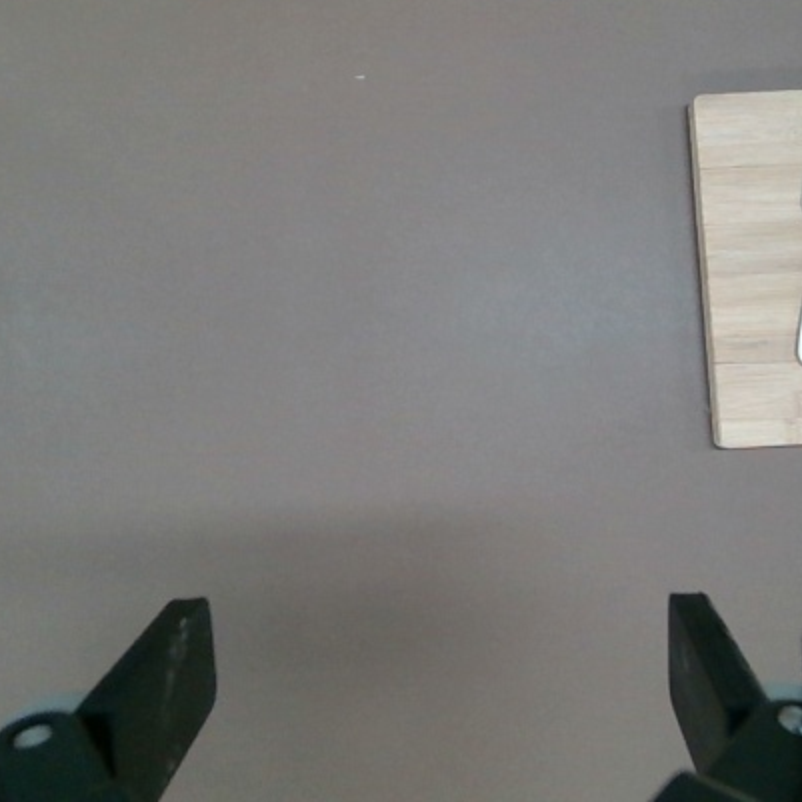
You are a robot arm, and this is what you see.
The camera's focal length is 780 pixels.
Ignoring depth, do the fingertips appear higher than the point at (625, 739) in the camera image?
Yes.
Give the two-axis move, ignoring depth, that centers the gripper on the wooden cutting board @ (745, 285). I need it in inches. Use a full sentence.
The lateral and vertical move bringing the gripper in line with the wooden cutting board @ (745, 285) is 7.2 in to the right and 1.8 in up.
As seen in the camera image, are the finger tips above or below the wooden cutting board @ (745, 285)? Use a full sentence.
In the camera image, the finger tips are below the wooden cutting board @ (745, 285).
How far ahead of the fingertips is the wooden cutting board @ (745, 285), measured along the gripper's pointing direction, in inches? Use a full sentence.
The forward distance from the fingertips along the approach axis to the wooden cutting board @ (745, 285) is 13.9 in.
